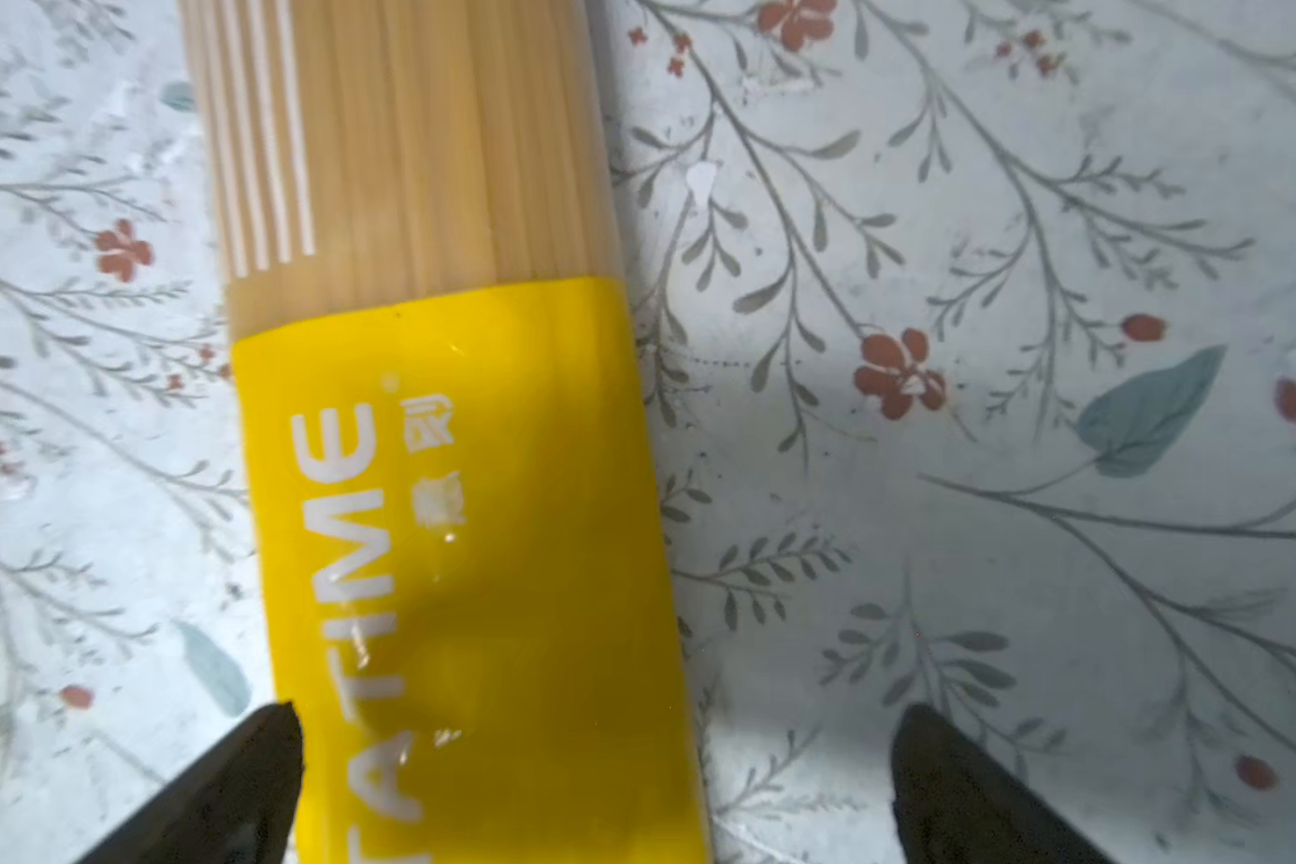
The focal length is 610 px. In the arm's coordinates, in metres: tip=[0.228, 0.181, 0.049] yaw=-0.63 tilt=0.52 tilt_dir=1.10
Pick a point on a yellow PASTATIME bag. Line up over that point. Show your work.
Yellow PASTATIME bag: pixel (443, 423)
Where the gripper would land: (595, 703)
Offset right in the image ≈ -0.025 m
Offset up in the image ≈ 0.046 m
Image right, in the arm's axes = (cos(yaw), sin(yaw)) = (cos(-0.63), sin(-0.63)) = (0.808, -0.589)
Image up, in the arm's axes = (-sin(yaw), cos(yaw)) = (0.589, 0.808)
Move = offset right × image right + offset up × image up = -0.025 × (0.808, -0.589) + 0.046 × (0.589, 0.808) = (0.007, 0.052) m
Target = tip + move = (0.228, 0.181) + (0.007, 0.052) = (0.235, 0.233) m
Distance to move = √(0.007² + 0.052²) = 0.052 m
Lined up to begin with (within 0.02 m)? 0.052 ≥ 0.02, so no
